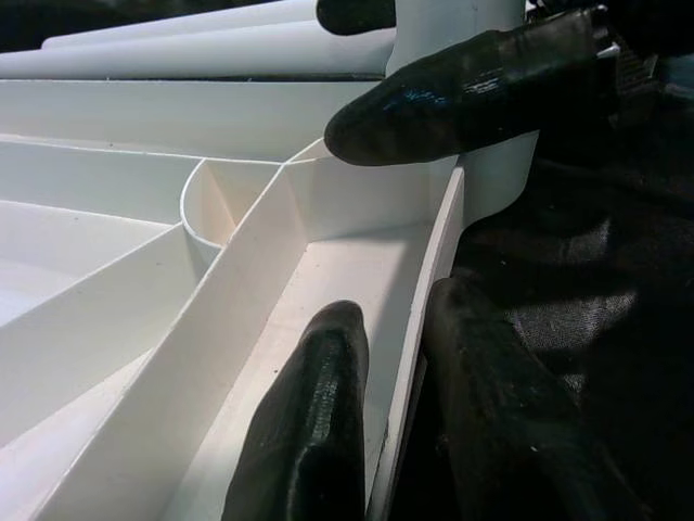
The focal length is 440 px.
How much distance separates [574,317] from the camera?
130 millimetres

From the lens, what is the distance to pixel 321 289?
0.16 m

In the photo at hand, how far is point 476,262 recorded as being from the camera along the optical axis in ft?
0.49

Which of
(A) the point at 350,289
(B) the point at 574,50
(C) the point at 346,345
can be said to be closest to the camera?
(C) the point at 346,345

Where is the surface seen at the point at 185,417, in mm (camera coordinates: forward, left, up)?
(113, 43, -40)

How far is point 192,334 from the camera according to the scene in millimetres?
115

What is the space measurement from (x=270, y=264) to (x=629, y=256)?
0.392 ft

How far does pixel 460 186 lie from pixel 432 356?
69 millimetres

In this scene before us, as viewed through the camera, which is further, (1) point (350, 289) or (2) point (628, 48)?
(1) point (350, 289)

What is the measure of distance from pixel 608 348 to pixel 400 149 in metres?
0.08

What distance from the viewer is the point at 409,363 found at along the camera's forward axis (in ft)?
0.28

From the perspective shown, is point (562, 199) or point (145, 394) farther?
point (562, 199)

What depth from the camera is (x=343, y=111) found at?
0.458 ft

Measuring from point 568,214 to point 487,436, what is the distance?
124 mm

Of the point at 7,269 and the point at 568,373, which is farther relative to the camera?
the point at 7,269

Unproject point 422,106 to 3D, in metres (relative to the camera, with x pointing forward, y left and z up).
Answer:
(0.122, -0.019, 0.042)

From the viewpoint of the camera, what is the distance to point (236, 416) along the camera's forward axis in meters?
0.12

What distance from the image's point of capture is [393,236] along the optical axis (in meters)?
0.17

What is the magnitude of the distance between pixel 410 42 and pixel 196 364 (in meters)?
0.12

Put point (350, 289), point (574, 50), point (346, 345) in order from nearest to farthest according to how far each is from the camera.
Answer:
point (346, 345) < point (574, 50) < point (350, 289)

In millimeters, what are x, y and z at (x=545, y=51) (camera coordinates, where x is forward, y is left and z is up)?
(113, -50, 54)

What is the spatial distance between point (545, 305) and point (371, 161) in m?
0.07

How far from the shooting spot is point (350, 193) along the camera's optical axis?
6.65 inches
